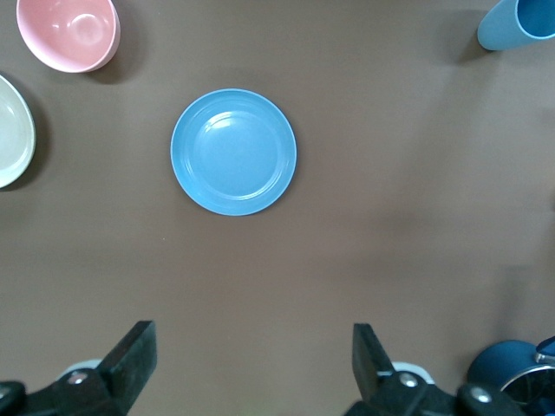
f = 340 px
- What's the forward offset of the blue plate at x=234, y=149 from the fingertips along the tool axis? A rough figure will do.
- 40 centimetres
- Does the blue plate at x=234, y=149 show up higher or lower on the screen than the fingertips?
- higher
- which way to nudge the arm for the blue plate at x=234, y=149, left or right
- left
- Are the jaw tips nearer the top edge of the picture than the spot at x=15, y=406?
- yes
